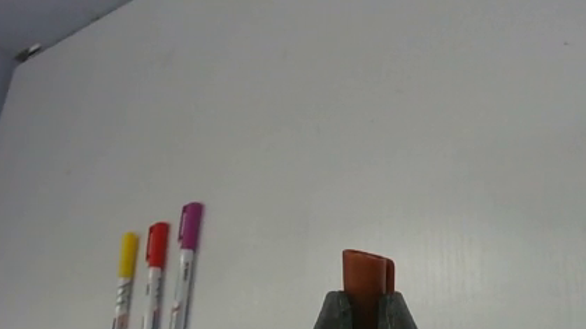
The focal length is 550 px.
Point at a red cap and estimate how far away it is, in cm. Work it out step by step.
Location: (158, 234)
Edges: (154, 267), (159, 222)
Apparent span = sqrt((159 - 154)**2 + (267 - 222)**2) = 45 px
True span ~ 3.9 cm
Distance = focal length * true span / apparent span = 550 * 3.9 / 45 = 47.7 cm
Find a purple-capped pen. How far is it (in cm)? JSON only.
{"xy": [189, 227], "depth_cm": 44.4}
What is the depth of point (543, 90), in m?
0.316
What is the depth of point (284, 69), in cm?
45.1
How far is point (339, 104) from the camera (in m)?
0.404
